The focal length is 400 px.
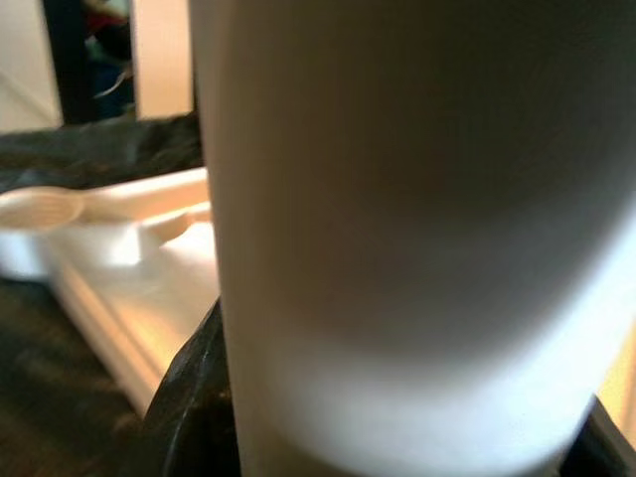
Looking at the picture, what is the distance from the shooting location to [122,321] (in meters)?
0.222

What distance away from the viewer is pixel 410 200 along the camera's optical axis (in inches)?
1.84

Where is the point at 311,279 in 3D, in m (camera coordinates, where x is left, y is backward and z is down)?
(0.001, -0.053, 0.006)

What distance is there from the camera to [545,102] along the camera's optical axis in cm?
4.4

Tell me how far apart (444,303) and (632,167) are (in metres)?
0.028

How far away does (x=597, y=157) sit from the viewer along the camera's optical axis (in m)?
0.048

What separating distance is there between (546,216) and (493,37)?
2.2 centimetres

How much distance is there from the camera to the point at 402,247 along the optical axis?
0.049 metres

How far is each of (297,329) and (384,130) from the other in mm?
29

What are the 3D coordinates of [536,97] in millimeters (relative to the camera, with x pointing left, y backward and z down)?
(-24, -44, -15)

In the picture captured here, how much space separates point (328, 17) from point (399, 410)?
2.07 inches

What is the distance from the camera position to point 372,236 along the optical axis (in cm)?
4.9

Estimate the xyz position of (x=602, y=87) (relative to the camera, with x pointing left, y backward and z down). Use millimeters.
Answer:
(-32, -45, -16)

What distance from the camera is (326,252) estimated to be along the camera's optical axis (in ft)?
0.166

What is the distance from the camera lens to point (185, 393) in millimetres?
62

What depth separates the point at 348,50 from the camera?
0.043 metres

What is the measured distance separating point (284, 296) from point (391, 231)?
1.8 centimetres

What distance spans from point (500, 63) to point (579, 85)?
0.033 ft
